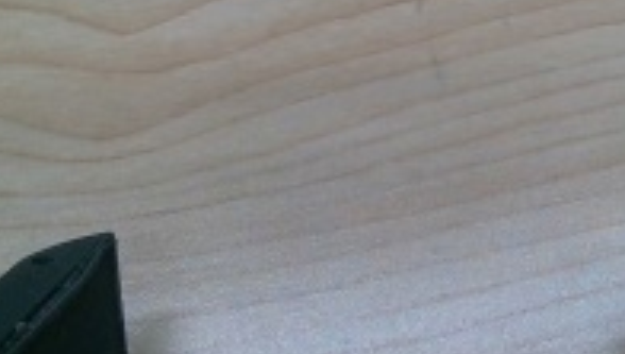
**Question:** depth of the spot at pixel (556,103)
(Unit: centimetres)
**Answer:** 12.8

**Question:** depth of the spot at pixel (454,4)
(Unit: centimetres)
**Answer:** 14.1

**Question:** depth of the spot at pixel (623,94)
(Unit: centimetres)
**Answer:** 12.9

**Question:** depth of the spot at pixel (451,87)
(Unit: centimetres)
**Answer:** 13.1

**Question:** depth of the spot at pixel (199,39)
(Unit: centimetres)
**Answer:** 13.8

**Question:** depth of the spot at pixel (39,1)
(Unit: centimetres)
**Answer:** 14.5

